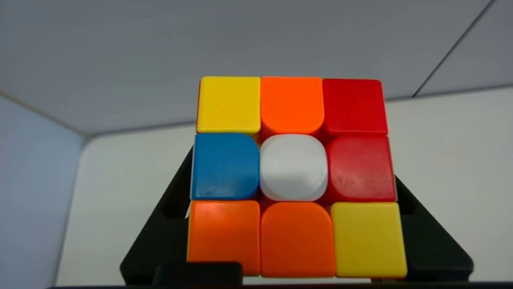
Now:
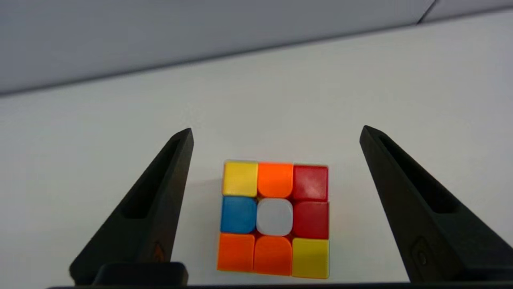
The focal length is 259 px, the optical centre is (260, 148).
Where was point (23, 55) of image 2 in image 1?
[130, 106]
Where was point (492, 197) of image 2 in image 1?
[470, 229]
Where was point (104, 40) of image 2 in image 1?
[183, 97]
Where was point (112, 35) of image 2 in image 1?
[189, 95]
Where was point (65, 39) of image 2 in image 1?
[159, 97]
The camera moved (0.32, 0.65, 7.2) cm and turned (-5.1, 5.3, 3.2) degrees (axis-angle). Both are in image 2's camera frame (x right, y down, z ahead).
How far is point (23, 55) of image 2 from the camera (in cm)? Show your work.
Same point in image 1: (130, 106)
Lens distortion: small
Without the rotation = (130, 106) rotated by (5.1, -5.3, -3.2) degrees = (93, 88)
Shift in x = 93 − 23 = 70 px
Pixels from centre = 93 − 260 = -167 px
Depth = (focal length × move right − pixels from centre × move ahead) / shift = (259 × 0.32 − (-167) × 7.2) / 70 = (82.88 − (-1202.4)) / 70 = 1285.28 / 70 = 18.4 cm
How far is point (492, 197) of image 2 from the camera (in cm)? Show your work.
Same point in image 1: (470, 229)
Lens distortion: small
Without the rotation = (470, 229) rotated by (5.1, -5.3, -3.2) degrees = (432, 190)
Shift in x = 432 − 492 = -60 px
Pixels from centre = 432 − 260 = 172 px
Depth = (focal length × move right − pixels from centre × move ahead) / shift = (259 × 0.32 − 172 × 7.2) / (-60) = (82.88 − 1238.4) / (-60) = -1155.52 / (-60) = 19.3 cm
